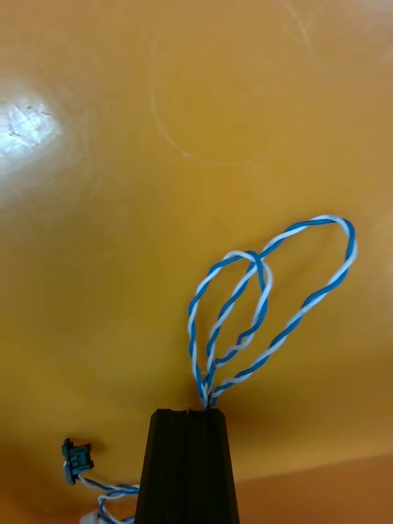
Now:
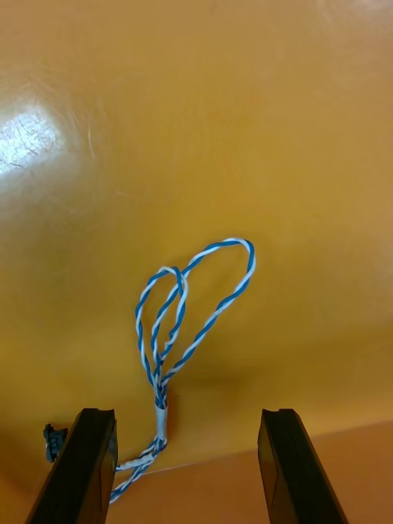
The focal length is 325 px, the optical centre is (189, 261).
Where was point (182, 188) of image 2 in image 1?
[267, 149]
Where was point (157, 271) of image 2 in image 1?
[224, 257]
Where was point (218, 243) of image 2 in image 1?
[305, 222]
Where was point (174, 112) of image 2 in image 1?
[271, 42]
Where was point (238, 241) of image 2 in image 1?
[333, 220]
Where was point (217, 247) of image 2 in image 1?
[303, 227]
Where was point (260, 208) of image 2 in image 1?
[366, 177]
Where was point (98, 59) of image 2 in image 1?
out of view
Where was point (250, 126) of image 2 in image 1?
[370, 63]
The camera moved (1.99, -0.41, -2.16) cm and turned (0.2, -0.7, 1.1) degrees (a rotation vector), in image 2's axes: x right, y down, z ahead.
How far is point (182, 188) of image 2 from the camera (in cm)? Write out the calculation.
In image 1: (267, 149)
Lens distortion: small
Corrected for the turn = (267, 149) rotated by (-0.2, 0.7, -1.1) degrees = (269, 148)
Parallax in x = 269 - 182 = 87 px
Pixels from centre = 269 - 189 = 80 px
Depth = (focal length · move right - pixels from centre · move ahead) / parallax = (325 · 1.99 - 80 · (-2.16)) / 87 = (646.75 - (-172.8)) / 87 = 819.55 / 87 = 9.4 cm
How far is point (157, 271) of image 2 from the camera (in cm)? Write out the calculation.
In image 1: (224, 257)
Lens distortion: small
Corrected for the turn = (224, 257) rotated by (-0.2, 0.7, -1.1) degrees = (228, 257)
Parallax in x = 228 - 157 = 71 px
Pixels from centre = 228 - 189 = 39 px
Depth = (focal length · move right - pixels from centre · move ahead) / parallax = (325 · 1.99 - 39 · (-2.16)) / 71 = (646.75 - (-84.24)) / 71 = 730.99 / 71 = 10.3 cm
